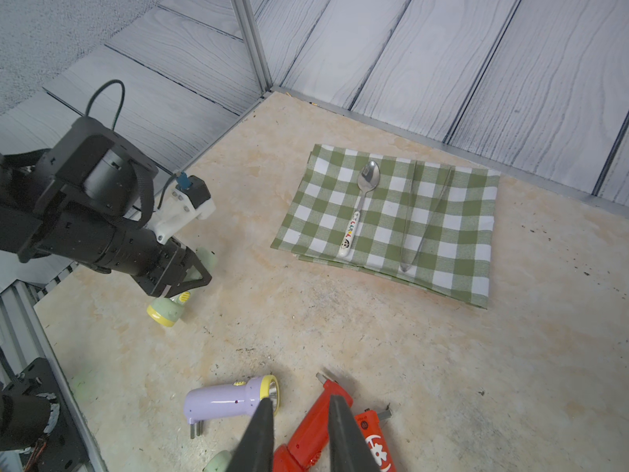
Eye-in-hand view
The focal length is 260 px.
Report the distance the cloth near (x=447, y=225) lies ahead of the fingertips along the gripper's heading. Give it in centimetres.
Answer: Something like 31.5 centimetres.
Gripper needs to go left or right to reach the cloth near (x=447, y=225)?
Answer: Right, that's it.
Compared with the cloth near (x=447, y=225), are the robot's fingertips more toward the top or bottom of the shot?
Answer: The robot's fingertips are closer to the bottom edge than the cloth near (x=447, y=225).
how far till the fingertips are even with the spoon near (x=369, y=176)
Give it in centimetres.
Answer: Close to 39.6 centimetres.
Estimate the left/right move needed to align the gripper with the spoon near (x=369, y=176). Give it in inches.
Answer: Roughly 4.3 inches right.
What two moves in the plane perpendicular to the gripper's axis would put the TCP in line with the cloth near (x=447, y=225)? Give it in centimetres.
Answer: You'd move 21.7 centimetres right and 5.8 centimetres down.
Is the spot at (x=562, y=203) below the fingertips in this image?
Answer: No.
